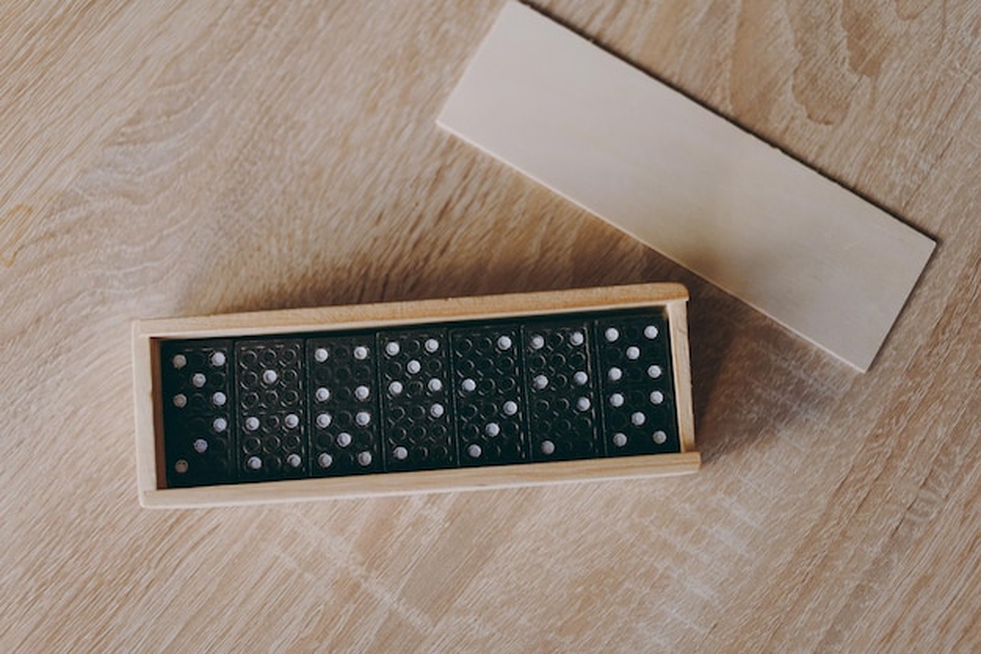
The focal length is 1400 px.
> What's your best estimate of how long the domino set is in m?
0.151
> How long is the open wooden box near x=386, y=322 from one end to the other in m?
0.149
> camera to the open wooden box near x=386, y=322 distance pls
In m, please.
0.380
